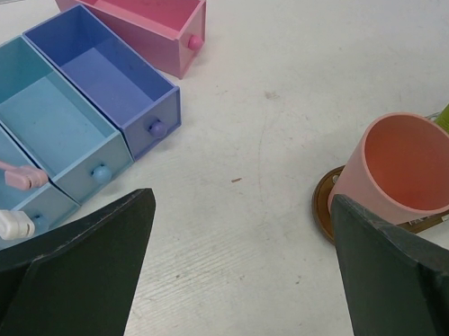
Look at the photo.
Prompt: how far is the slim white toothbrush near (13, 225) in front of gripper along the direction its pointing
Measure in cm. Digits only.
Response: 5.1

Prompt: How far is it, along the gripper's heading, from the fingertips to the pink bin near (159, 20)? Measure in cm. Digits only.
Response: 37.2

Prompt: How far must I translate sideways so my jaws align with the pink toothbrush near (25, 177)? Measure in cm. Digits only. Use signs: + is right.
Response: -18.6

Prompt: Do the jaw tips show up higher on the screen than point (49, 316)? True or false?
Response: True.

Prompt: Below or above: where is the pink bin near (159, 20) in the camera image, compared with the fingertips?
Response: Above.

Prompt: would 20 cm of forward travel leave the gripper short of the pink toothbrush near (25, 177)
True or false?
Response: False.

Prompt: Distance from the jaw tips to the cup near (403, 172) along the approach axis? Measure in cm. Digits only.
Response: 13.0

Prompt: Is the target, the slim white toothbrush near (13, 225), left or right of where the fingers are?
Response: left

